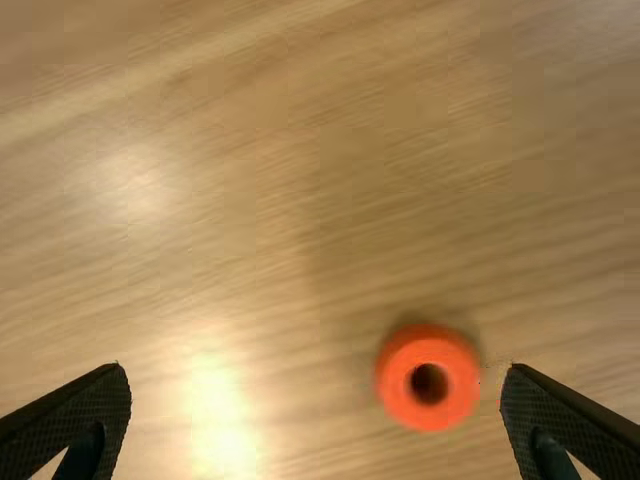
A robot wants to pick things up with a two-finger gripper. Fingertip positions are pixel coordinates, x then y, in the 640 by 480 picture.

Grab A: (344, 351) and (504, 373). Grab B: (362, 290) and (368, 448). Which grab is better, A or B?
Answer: A

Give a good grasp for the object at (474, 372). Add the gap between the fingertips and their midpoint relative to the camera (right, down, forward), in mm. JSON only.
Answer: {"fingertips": [[358, 398], [488, 337]], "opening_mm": 63, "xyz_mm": [48, 56, 170]}

